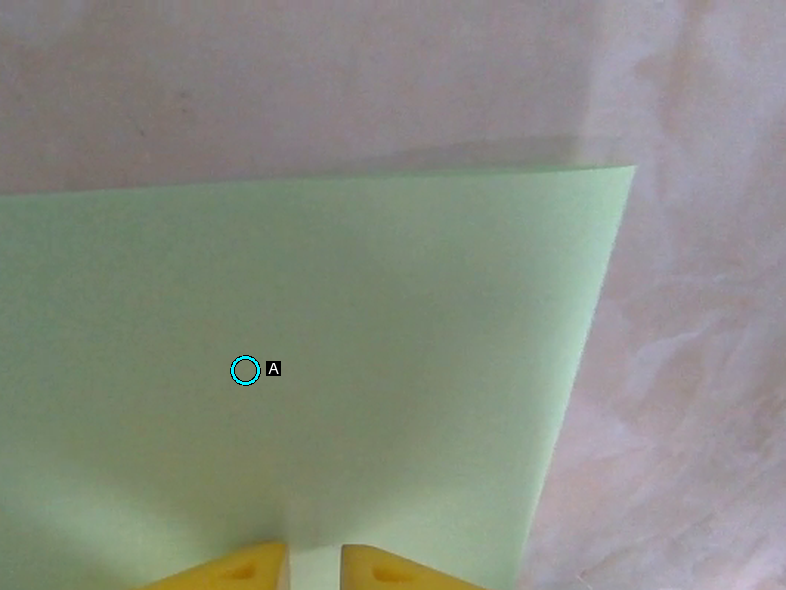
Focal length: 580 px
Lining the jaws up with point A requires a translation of 0.009 metres to the left and 0.037 metres up.
